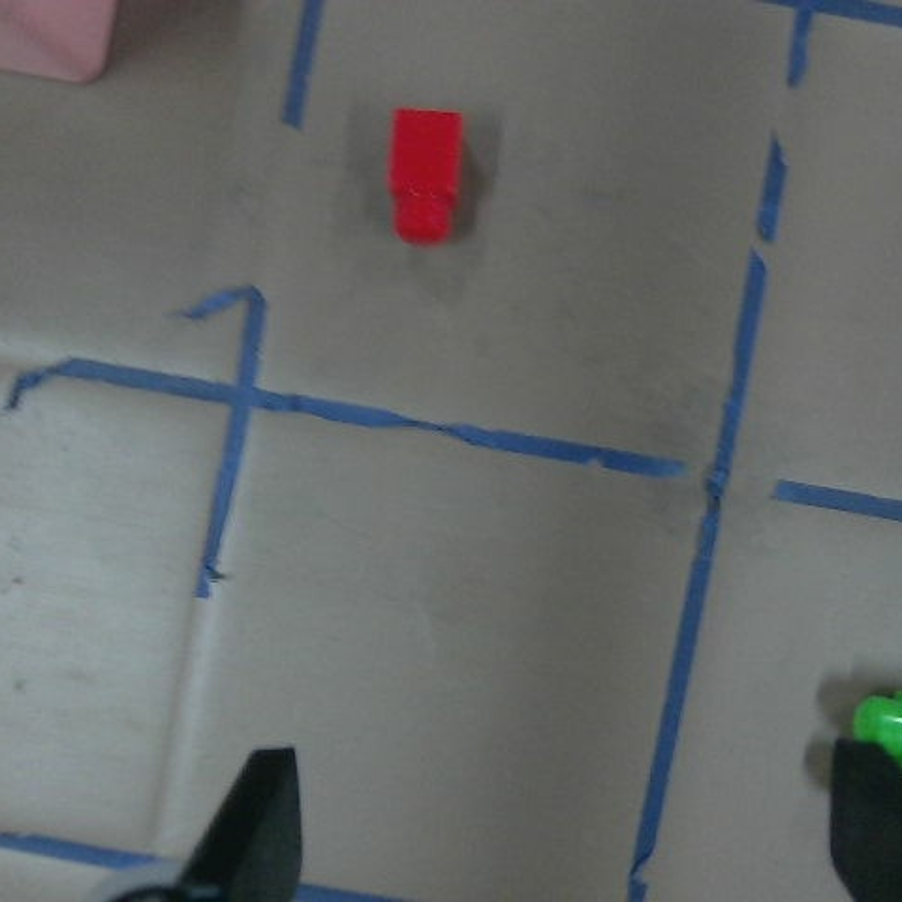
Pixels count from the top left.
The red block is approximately 32 millimeters in width.
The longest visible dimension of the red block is 58 millimeters.
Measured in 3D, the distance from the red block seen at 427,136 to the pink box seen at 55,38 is 164 millimeters.
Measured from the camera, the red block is 397 millimeters away.
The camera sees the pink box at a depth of 375 millimeters.
